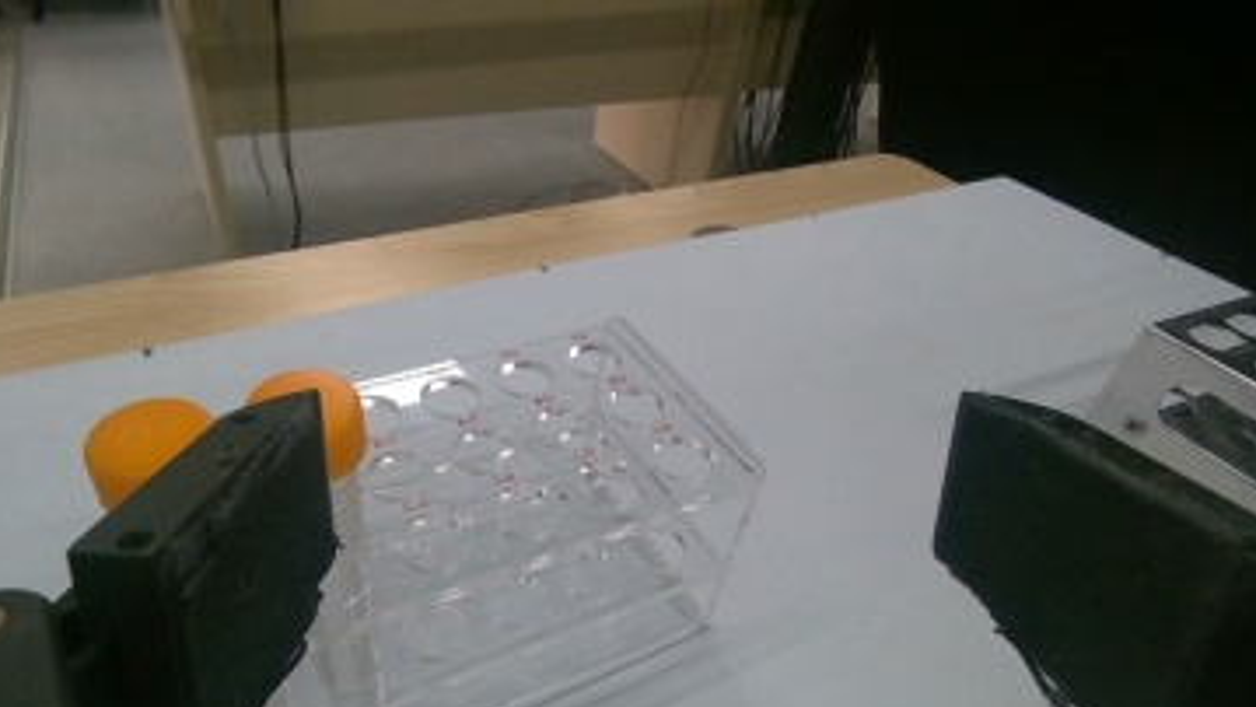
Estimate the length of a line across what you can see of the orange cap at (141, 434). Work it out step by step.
Physical size ~ 1.9 cm
Opposite edges: (92, 476), (183, 400)
Apparent size = sqrt((183 - 92)**2 + (476 - 400)**2) = 119 px
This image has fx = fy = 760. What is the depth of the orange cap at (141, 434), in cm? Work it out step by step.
Depth = focal length * physical size / apparent size = 760 * 1.9 / 119 = 12.1 cm
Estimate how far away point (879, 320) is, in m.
0.404
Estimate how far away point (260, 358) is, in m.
0.339
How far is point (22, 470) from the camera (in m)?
0.278
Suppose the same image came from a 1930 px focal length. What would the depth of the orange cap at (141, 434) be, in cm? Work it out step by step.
Depth = focal length * physical size / apparent size = 1930 * 1.9 / 119 = 30.8 cm
